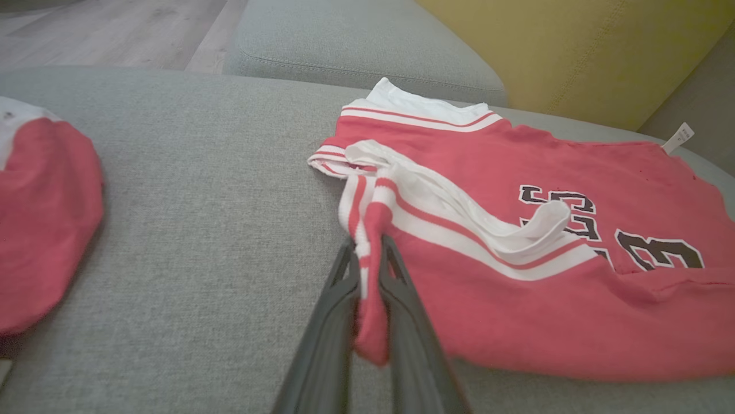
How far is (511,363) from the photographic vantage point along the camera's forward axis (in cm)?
11.6

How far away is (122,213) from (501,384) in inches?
8.43

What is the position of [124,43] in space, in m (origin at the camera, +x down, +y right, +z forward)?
(-0.731, -1.009, 1.104)

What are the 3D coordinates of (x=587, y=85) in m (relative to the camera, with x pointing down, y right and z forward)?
(-0.254, 0.418, 0.517)

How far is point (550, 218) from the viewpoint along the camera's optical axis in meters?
0.153

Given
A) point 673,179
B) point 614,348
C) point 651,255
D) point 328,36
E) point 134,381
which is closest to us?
point 134,381

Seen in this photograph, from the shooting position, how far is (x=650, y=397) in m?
0.138

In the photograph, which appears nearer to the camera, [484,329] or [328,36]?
[484,329]

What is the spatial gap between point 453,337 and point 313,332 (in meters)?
0.069

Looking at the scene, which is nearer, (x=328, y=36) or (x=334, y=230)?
(x=334, y=230)

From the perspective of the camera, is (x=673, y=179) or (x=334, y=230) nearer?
(x=334, y=230)

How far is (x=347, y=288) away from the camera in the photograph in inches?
3.08

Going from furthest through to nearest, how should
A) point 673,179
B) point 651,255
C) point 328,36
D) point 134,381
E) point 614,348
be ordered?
point 328,36, point 673,179, point 651,255, point 614,348, point 134,381

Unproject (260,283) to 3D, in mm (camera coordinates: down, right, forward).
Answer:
(32, -53, 138)

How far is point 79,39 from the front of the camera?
106.6 cm

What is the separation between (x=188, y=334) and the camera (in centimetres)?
11.8

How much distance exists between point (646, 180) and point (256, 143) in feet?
1.203

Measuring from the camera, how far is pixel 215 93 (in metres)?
0.258

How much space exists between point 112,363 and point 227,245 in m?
0.066

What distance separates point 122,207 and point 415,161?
188mm

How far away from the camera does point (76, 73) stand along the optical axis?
25.7 cm

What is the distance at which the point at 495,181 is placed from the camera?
22.0 cm

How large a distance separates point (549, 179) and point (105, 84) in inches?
15.92
